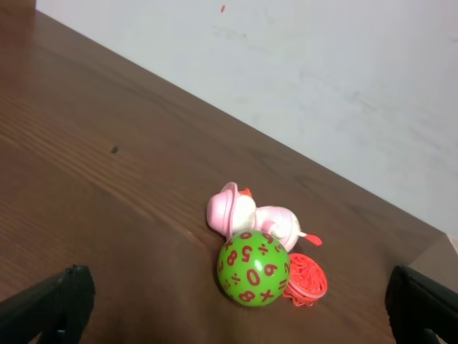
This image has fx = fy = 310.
Is the green ball less than 3 inches from the gripper's fingertips?
(A) No (B) Yes
Answer: A
